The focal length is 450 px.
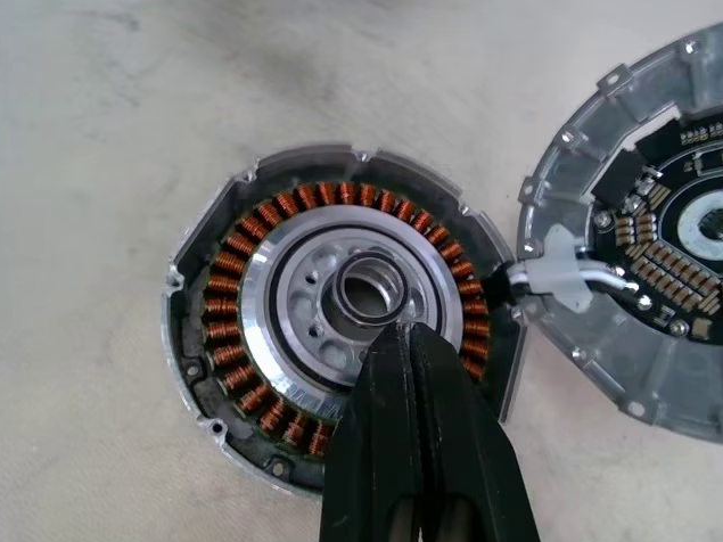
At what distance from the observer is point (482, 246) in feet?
0.420

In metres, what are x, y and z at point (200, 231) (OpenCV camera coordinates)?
(-0.038, -0.009, 0.106)

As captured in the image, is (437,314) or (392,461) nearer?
(392,461)

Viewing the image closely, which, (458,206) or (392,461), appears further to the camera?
(458,206)

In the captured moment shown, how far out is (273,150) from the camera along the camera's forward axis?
0.494 feet

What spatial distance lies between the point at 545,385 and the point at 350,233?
84 mm

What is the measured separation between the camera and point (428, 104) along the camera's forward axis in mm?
179

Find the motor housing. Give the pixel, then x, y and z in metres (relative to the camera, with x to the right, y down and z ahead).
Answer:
(337, 311), at (-0.006, 0.010, 0.111)

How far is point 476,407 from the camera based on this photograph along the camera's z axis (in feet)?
0.233

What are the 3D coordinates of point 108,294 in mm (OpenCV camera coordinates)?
(-68, 6, 119)

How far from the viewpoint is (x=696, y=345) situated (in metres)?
0.094

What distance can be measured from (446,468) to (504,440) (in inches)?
0.50

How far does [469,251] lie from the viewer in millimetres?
129

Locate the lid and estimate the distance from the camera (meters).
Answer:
(651, 244), 0.105 meters

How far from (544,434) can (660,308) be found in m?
0.059

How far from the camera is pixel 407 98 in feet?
0.583

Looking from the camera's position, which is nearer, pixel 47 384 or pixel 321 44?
pixel 47 384

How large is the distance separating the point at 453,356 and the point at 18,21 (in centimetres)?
17.0

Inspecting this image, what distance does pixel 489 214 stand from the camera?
165 millimetres
